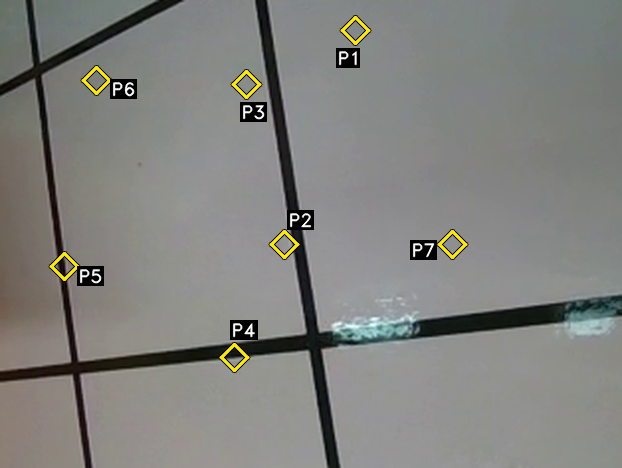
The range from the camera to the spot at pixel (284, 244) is twenty centimetres.
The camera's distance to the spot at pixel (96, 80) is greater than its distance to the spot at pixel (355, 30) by six centimetres.
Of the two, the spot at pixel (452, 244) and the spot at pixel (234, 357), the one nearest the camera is the spot at pixel (452, 244).
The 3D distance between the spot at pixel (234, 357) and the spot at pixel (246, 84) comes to seven centimetres.
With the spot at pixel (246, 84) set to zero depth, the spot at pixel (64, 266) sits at five centimetres.
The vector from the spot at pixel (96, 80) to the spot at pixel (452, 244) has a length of thirteen centimetres.
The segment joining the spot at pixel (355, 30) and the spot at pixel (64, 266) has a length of thirteen centimetres.
